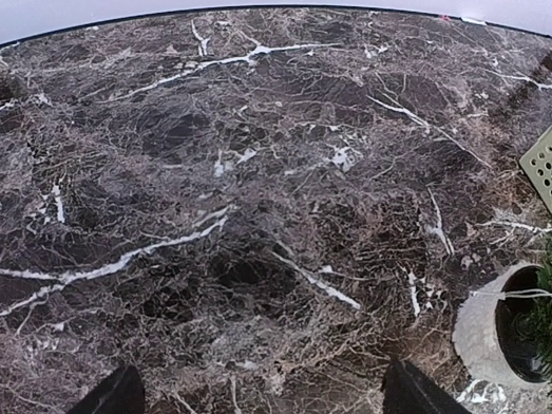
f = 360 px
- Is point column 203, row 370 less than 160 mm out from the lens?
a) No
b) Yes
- a)
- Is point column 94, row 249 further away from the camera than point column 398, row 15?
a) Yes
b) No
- b)
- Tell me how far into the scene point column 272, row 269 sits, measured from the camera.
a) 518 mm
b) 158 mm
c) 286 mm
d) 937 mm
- c)
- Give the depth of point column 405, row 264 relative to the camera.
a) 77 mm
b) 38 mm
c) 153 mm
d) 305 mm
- d)
